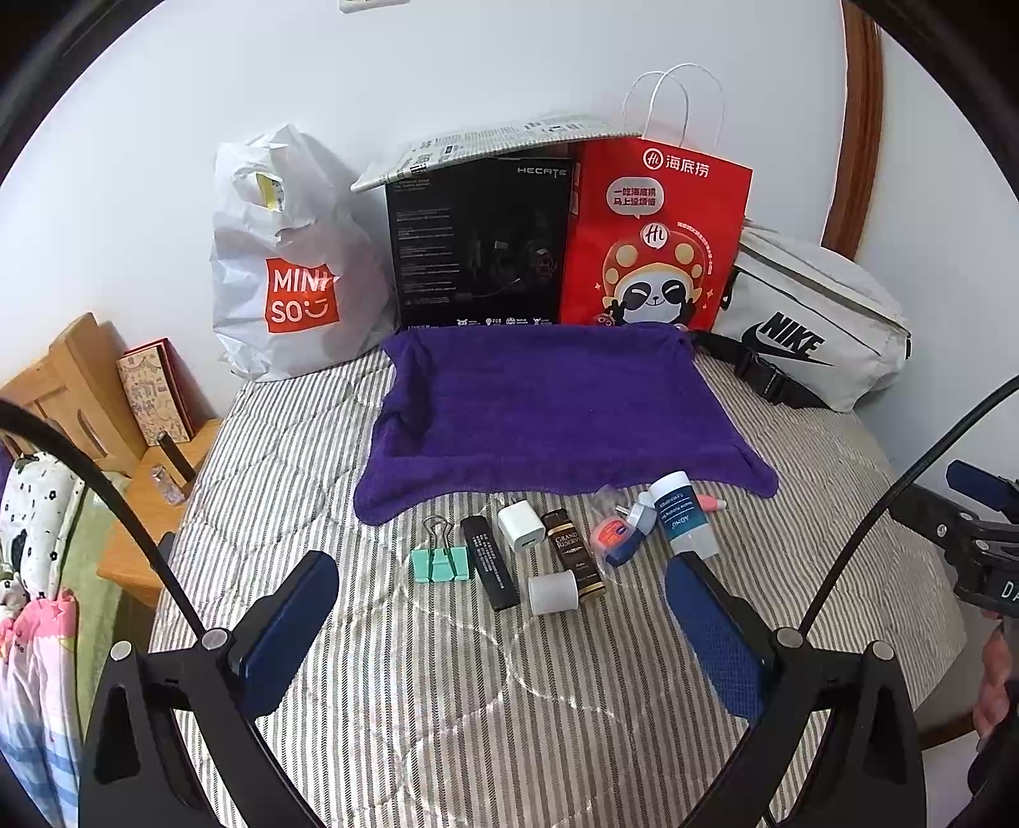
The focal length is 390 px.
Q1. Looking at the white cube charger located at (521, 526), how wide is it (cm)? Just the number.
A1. 3.0

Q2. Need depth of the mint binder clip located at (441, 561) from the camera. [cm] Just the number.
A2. 27.9

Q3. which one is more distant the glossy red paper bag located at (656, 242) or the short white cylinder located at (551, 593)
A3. glossy red paper bag

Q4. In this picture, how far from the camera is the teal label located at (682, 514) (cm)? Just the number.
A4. 27.8

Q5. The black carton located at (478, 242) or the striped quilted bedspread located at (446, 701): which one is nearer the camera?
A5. striped quilted bedspread

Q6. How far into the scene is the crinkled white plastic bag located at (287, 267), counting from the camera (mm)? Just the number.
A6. 338

